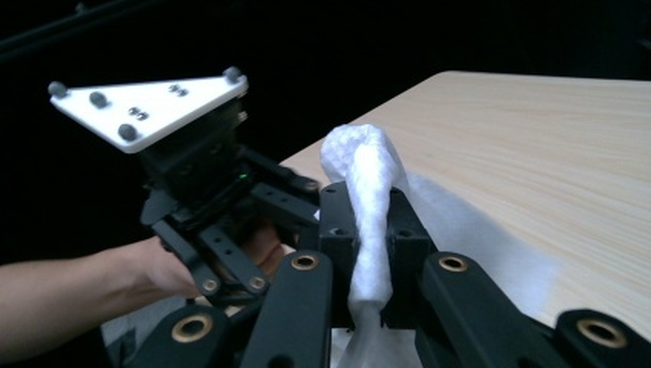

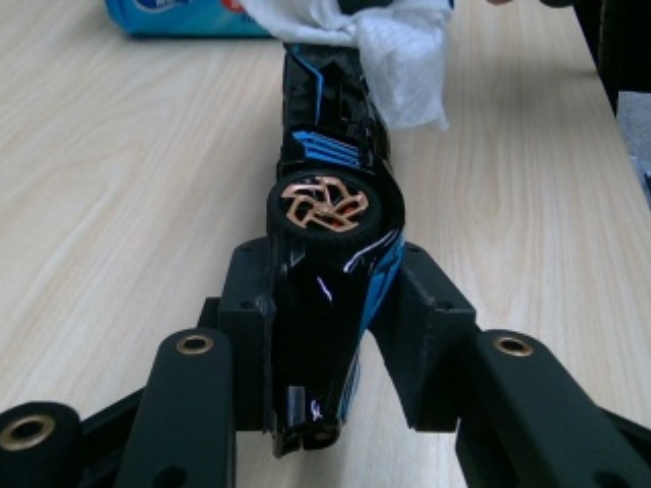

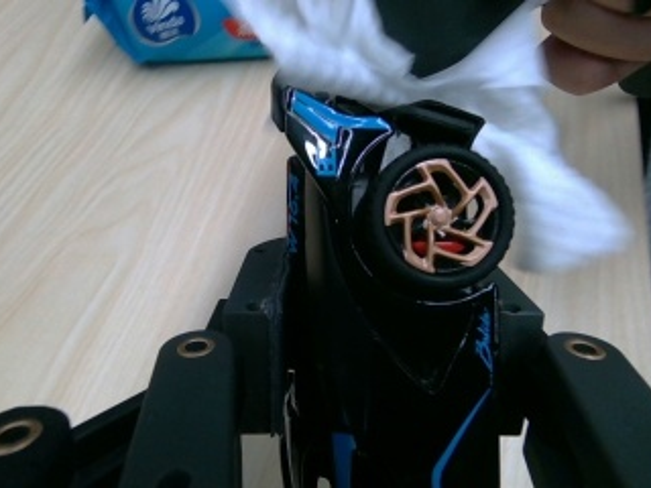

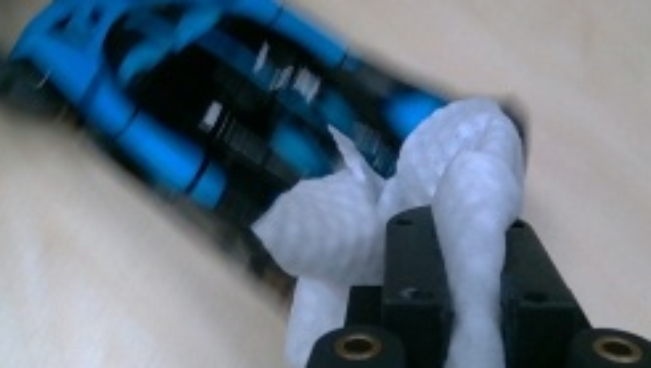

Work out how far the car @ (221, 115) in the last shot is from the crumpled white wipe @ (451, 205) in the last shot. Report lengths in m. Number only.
0.084
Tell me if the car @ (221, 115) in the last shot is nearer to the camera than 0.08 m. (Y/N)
N.
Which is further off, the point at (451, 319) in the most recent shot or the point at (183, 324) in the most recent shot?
point at (183, 324) in the most recent shot
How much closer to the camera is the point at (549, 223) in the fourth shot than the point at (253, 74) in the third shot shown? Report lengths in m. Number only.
0.107
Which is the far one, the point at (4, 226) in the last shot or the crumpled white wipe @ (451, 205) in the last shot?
point at (4, 226) in the last shot
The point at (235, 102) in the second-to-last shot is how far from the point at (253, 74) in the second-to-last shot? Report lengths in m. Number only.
0.026
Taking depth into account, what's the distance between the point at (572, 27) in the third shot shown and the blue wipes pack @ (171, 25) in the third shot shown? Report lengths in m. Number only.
0.194
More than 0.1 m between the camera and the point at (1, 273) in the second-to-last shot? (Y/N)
Y.
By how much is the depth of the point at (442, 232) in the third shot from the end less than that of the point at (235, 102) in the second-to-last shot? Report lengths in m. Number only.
0.067
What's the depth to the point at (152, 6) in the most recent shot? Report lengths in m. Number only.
0.171
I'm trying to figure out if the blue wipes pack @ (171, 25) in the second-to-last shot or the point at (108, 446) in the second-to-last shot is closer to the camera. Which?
point at (108, 446) in the second-to-last shot
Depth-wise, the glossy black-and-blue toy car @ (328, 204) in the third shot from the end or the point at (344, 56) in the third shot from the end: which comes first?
glossy black-and-blue toy car @ (328, 204) in the third shot from the end
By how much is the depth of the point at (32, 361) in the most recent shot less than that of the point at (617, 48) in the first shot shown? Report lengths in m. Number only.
0.968
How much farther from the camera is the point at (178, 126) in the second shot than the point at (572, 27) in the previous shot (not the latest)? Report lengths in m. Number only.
0.075
